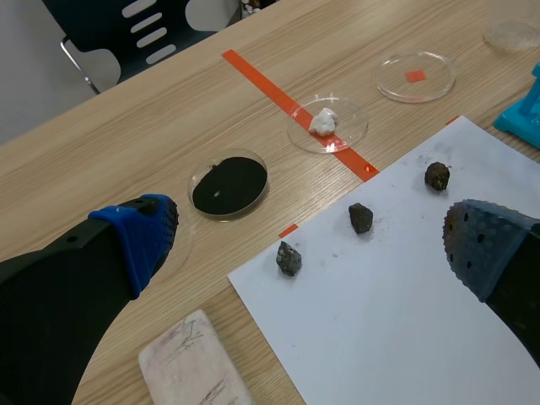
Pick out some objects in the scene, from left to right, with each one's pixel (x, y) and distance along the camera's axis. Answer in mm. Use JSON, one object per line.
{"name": "black chair", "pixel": [140, 34], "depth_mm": 1008}
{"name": "blue plastic object", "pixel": [146, 226], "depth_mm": 97}
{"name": "petri dish", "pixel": [180, 251], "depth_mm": 324}
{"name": "petri dish", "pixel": [229, 186], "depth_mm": 355}
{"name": "black powder", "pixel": [230, 186], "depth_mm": 355}
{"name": "dark rock", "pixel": [289, 261], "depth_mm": 282}
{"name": "white lump", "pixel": [325, 123], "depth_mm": 367}
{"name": "petri dish", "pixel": [352, 124], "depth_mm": 377}
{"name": "dark rock", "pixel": [361, 217], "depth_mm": 291}
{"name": "white paper sheet", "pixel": [375, 312], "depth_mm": 262}
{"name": "petri dish", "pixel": [421, 77], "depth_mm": 400}
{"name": "dark rock", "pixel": [437, 175], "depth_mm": 300}
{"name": "petri dish", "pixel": [507, 35], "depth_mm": 414}

